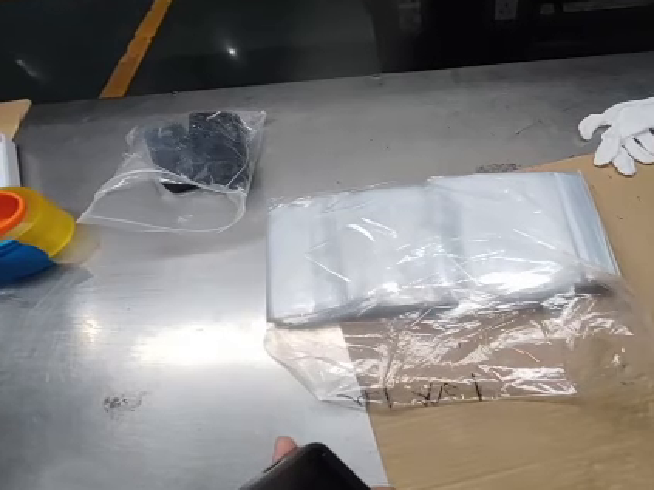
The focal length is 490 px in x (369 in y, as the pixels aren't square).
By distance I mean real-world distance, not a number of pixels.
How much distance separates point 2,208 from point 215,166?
0.222 m

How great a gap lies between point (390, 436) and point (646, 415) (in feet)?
0.627

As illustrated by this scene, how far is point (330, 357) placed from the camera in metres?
0.406

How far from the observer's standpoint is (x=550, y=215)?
1.357 feet

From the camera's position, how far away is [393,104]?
23.85 inches

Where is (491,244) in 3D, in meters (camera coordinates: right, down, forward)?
(0.141, -0.001, 0.404)

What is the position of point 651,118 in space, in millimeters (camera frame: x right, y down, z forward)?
(347, -180, 493)

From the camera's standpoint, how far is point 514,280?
0.381 meters

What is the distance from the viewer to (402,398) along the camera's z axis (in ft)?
1.206

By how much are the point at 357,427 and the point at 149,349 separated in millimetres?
210

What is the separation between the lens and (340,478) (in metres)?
0.225

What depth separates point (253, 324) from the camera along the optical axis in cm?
44.8

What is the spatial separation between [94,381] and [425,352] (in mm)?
288

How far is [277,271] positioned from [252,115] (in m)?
0.296

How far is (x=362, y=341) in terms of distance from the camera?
407 millimetres

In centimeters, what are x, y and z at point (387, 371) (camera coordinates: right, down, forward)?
(5.0, 13.6, 38.4)

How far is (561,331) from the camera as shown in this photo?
37.0 centimetres
